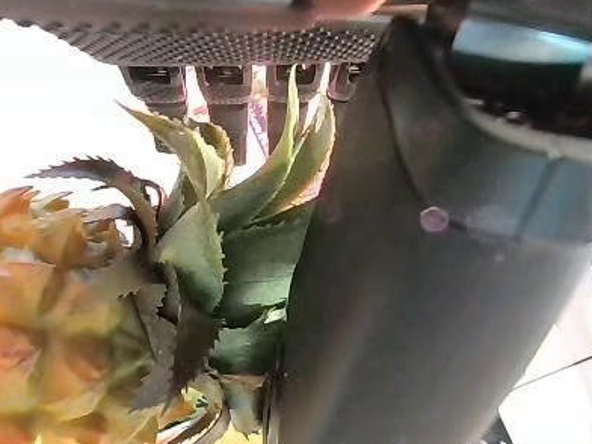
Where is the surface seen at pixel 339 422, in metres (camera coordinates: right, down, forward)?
(0.007, 0.031, 0.075)

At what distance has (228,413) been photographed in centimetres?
10.6

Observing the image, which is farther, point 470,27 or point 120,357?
point 120,357

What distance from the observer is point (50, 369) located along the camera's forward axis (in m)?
0.08

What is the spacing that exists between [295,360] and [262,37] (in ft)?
0.18

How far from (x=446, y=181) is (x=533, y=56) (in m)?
0.02

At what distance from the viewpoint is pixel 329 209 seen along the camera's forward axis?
66 millimetres

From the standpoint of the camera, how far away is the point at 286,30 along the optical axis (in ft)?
0.22

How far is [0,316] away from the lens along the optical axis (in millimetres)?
77

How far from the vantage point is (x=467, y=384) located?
2.58 inches

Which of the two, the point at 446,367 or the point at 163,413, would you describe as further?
the point at 163,413

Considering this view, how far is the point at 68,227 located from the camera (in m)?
0.09

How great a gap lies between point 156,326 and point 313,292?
0.112 feet

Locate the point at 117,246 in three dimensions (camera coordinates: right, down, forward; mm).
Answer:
(-37, 5, 93)

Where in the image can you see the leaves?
(227, 221)

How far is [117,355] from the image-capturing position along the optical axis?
0.08 meters

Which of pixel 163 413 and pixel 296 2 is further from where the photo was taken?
pixel 163 413

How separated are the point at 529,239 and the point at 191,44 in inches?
2.22
